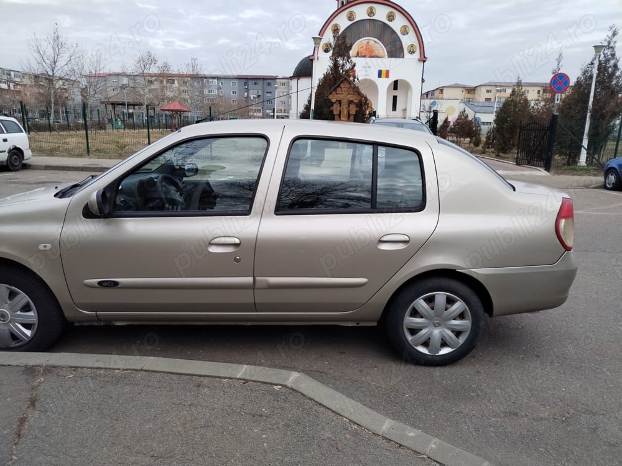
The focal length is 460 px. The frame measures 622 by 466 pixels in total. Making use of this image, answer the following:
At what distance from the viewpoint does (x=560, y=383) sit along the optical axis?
127 inches

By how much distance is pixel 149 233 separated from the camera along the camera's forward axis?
10.3 feet

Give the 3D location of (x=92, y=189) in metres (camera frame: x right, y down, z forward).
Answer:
(-1.51, -0.30, 3.19)

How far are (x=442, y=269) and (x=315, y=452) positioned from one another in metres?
1.51

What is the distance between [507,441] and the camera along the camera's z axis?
2.61m

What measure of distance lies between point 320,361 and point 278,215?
117 cm

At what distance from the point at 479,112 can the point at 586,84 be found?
176 feet

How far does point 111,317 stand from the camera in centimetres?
334

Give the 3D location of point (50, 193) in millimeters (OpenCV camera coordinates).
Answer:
(-2040, -309, 3613)

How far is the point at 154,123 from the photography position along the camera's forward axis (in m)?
26.2

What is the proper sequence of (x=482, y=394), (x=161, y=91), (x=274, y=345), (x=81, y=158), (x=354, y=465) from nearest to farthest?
1. (x=354, y=465)
2. (x=482, y=394)
3. (x=274, y=345)
4. (x=81, y=158)
5. (x=161, y=91)

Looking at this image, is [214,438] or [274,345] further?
[274,345]

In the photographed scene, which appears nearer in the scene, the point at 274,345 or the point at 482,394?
the point at 482,394

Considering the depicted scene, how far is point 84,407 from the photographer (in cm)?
273

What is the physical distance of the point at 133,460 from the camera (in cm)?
232

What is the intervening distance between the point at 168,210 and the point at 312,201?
1.02 metres

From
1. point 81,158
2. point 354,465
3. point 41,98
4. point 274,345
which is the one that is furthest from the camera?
point 41,98

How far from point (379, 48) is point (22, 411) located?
42681mm

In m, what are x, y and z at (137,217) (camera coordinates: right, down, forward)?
(-1.19, -0.10, 3.17)

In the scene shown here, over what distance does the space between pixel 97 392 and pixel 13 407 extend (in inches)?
17.6

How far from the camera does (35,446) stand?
2.40m

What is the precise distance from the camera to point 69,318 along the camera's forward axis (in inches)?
132

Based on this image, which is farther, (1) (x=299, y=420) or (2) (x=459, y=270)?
(2) (x=459, y=270)
